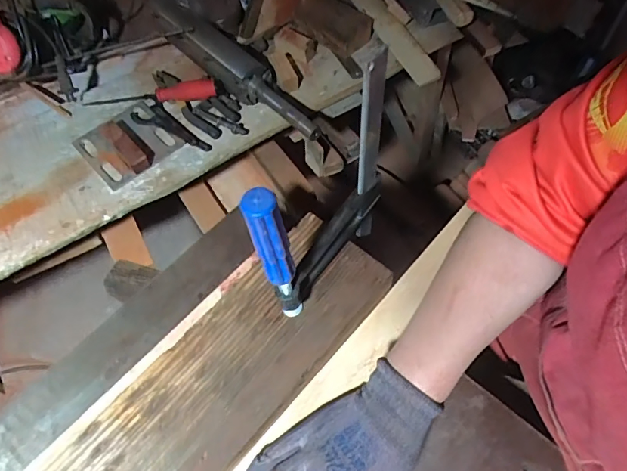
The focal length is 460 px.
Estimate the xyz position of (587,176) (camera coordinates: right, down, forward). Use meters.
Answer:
(0.188, -0.040, 0.310)

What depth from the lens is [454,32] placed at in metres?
0.907

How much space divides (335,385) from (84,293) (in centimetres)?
118.1

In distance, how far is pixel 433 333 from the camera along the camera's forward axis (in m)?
0.382

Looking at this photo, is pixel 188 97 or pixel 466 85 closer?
pixel 188 97

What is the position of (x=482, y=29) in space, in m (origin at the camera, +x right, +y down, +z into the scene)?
(0.315, -0.385, 0.842)

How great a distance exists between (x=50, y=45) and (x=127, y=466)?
706 millimetres

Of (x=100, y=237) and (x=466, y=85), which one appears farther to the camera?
(x=466, y=85)

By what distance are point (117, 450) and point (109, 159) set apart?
0.498 m

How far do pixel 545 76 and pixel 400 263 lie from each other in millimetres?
816

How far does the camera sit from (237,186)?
923 mm

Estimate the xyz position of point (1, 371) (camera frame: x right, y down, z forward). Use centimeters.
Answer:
(-84.4, 36.8, 125.3)

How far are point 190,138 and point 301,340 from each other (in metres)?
0.457

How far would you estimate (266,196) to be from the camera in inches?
11.50

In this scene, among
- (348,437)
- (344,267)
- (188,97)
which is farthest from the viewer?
(188,97)

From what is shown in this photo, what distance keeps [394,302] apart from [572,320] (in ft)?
0.698

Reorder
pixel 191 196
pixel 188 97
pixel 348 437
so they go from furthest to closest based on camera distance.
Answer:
pixel 191 196
pixel 188 97
pixel 348 437

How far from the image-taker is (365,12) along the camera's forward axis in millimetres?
870

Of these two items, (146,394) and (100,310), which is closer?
(146,394)

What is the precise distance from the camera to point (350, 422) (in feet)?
1.302

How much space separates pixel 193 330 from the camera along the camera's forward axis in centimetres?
44.3

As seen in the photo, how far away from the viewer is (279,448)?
0.406m

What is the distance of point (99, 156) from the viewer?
29.82 inches
